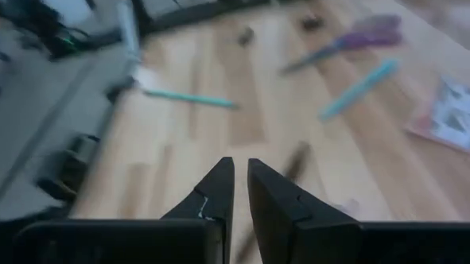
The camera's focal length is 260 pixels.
<question>The gripper tips — how far from the teal pen at <387, 68>?
A. 118.1 centimetres
B. 16.5 centimetres
C. 31.7 centimetres
D. 61.2 centimetres</question>
<answer>C</answer>
